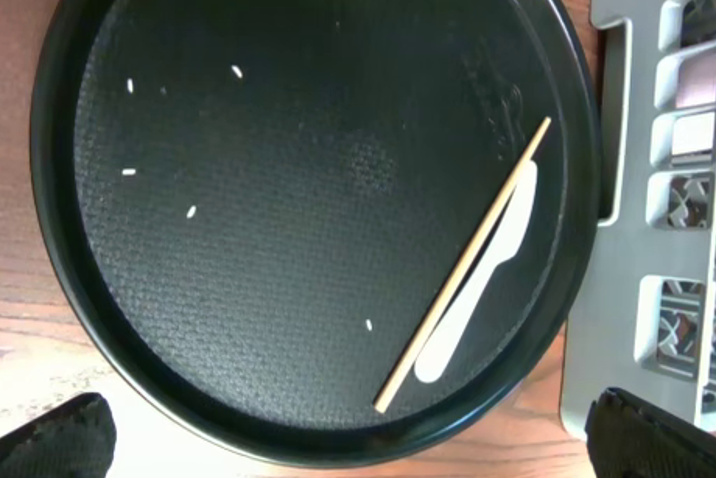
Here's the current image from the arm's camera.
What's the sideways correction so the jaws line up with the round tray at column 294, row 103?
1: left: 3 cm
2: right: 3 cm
1
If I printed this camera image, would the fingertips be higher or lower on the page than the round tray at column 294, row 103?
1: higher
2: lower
2
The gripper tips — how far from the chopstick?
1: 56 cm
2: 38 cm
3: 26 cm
3
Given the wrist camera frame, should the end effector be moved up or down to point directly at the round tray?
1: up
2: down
1
